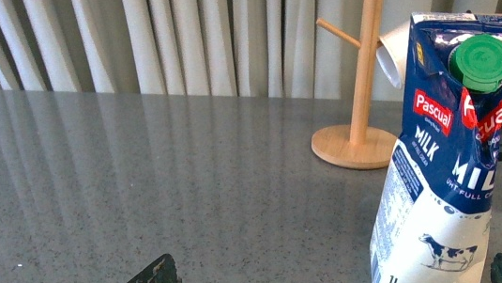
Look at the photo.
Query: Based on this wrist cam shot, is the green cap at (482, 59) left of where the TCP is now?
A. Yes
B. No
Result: B. No
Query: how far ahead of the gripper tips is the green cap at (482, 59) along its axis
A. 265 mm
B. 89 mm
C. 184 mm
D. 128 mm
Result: D. 128 mm
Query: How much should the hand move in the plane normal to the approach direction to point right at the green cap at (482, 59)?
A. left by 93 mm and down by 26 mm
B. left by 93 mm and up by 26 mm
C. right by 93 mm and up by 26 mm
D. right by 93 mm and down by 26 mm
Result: C. right by 93 mm and up by 26 mm
